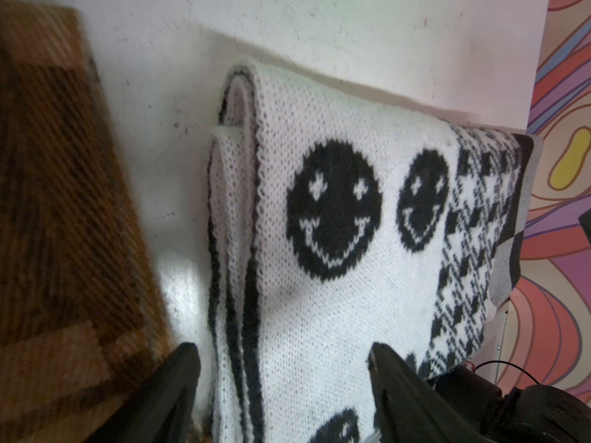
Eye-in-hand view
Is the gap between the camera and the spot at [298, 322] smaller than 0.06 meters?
no

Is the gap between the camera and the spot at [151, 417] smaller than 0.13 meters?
yes

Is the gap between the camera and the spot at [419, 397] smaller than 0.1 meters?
yes

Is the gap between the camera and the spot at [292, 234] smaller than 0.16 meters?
yes

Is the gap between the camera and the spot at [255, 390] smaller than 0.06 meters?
no

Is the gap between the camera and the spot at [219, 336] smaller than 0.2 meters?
yes

